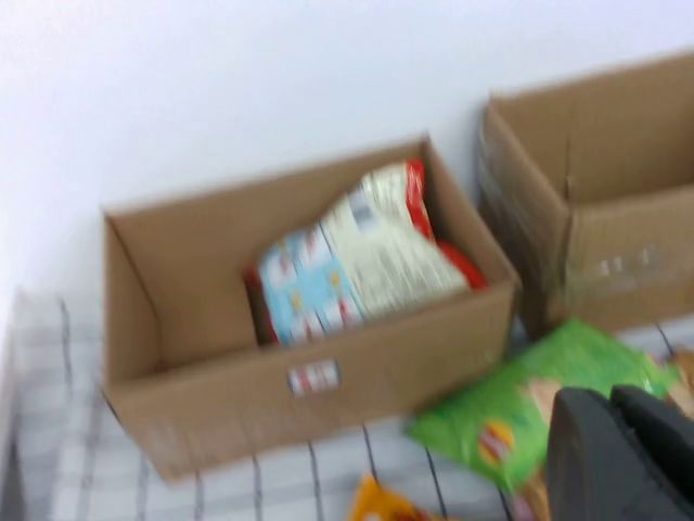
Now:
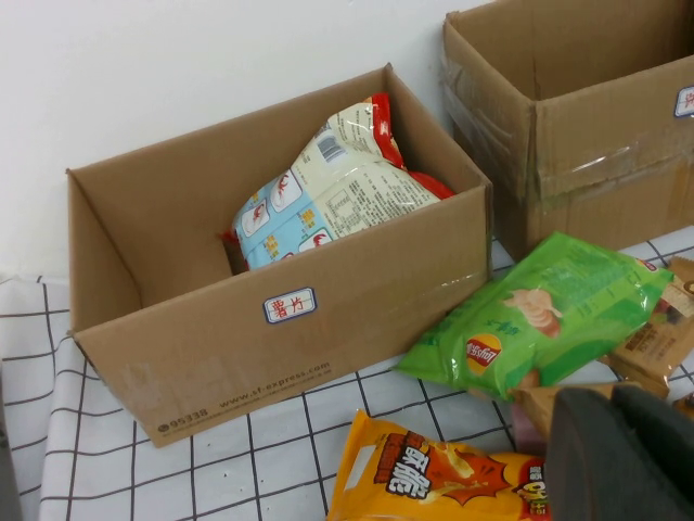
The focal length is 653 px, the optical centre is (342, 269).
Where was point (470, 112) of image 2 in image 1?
[501, 191]
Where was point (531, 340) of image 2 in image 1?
[542, 437]
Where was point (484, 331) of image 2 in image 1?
[498, 420]
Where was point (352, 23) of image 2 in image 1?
[397, 91]
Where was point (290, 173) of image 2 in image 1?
[319, 228]
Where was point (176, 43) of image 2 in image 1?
[225, 96]
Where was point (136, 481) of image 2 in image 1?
[145, 518]
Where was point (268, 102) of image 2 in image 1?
[305, 155]
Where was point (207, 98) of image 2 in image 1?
[248, 147]
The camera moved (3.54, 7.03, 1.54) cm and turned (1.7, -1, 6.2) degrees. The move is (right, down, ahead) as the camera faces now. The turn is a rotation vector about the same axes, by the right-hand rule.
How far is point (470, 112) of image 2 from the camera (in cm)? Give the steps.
Match in image 1: (501, 191)
Lens distortion: small
Corrected for the turn = (501, 191) rotated by (-1.7, 1, -6.2) degrees = (504, 193)
Shift in y = 193 - 112 = 81 px
Pixels from centre = 193 - 269 = -76 px
Depth = (focal length * move down - pixels from centre * move ahead) / shift = (653 * 7.03 - (-76) * 1.54) / 81 = (4590.59 - (-117.04)) / 81 = 4707.63 / 81 = 58.1 cm
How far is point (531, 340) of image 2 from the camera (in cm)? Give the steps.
Match in image 1: (542, 437)
Lens distortion: small
Corrected for the turn = (542, 437) rotated by (-1.7, 1, -6.2) degrees = (574, 435)
Shift in y = 435 - 340 = 95 px
Pixels from centre = 435 - 269 = 166 px
Depth = (focal length * move down - pixels from centre * move ahead) / shift = (653 * 7.03 - 166 * 1.54) / 95 = (4590.59 - 255.64) / 95 = 4334.95 / 95 = 45.6 cm
